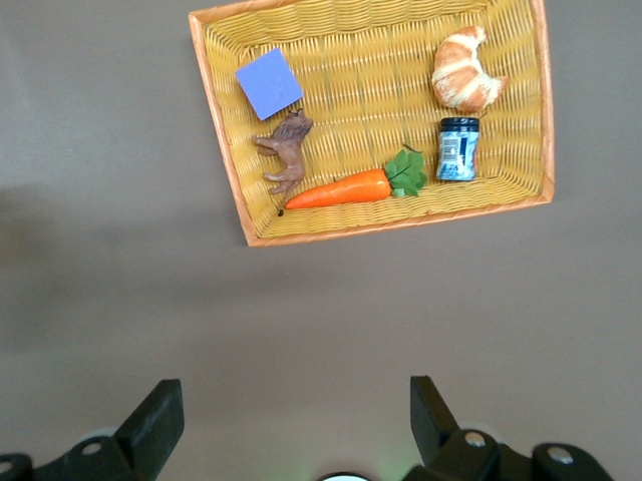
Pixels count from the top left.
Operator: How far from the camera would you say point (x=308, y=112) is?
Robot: 51.5 cm
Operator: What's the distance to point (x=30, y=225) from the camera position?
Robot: 56.1 cm
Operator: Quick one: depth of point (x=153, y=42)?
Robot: 49.8 cm
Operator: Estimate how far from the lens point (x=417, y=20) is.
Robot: 48.1 cm
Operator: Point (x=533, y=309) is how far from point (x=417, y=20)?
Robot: 43.2 cm
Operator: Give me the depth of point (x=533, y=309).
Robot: 57.1 cm
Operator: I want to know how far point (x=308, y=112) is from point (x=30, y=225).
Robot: 43.6 cm
